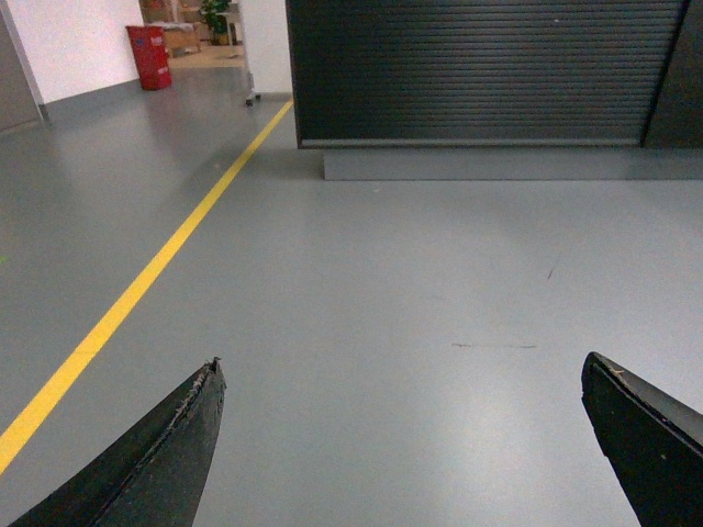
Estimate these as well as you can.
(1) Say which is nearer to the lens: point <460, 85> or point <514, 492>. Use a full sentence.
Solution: Out of point <460, 85> and point <514, 492>, closest to the camera is point <514, 492>.
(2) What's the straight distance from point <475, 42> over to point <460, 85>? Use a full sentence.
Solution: In the real scene, point <475, 42> and point <460, 85> are separated by 0.5 feet, point to point.
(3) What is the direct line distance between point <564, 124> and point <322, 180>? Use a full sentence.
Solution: The real-world distance between point <564, 124> and point <322, 180> is approximately 3.2 feet.
